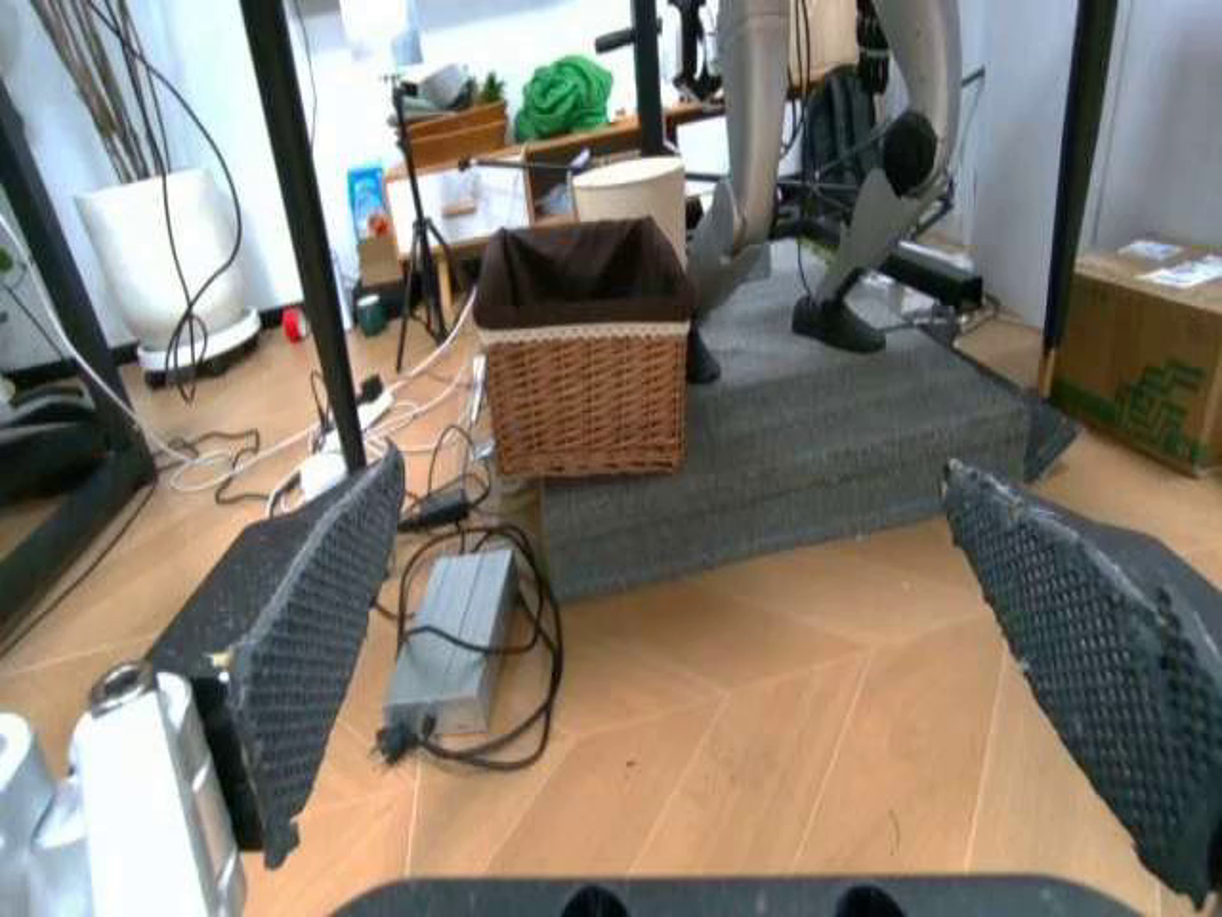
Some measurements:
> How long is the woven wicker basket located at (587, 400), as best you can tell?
290 millimetres.
